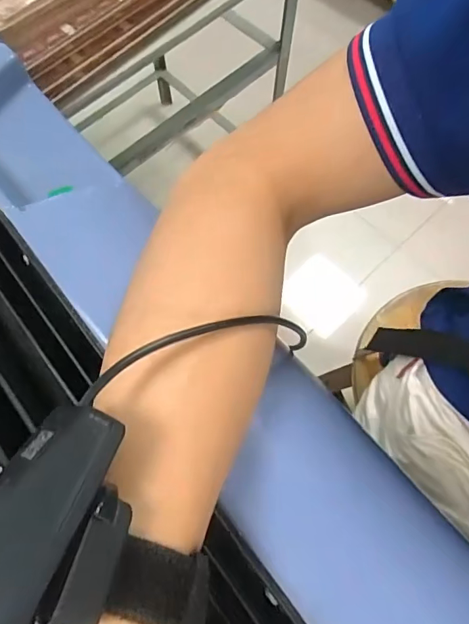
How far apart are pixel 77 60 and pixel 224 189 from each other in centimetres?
46.6

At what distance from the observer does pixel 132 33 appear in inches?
22.31

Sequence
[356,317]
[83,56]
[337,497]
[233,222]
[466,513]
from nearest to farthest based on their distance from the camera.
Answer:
[233,222], [337,497], [466,513], [83,56], [356,317]

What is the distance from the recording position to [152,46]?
1.961ft

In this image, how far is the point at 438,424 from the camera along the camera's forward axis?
427mm

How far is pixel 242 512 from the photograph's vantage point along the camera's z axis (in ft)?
0.717

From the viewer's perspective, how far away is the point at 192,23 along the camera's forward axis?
61.9 centimetres

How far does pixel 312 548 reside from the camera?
0.226 m

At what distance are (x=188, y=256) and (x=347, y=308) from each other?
915mm

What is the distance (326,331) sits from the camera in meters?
1.087

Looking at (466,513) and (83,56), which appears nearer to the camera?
(466,513)

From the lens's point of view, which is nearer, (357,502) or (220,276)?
(220,276)

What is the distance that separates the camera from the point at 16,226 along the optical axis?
259mm

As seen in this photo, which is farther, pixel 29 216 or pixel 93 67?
pixel 93 67

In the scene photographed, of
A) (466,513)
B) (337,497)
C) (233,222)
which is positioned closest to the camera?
(233,222)

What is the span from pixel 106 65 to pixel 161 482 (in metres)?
0.585

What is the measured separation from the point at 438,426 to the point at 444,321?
0.322 feet

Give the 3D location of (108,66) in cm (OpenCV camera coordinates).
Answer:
(-17.4, -33.8, 56.7)

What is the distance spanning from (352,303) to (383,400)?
0.589 m

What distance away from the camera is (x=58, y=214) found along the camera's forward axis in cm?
27.0

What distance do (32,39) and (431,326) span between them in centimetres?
55.6

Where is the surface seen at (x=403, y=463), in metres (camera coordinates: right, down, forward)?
(0.149, 0.133, 0.443)

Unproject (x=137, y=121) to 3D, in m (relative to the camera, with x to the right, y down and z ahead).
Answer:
(-0.319, -0.628, 1.379)
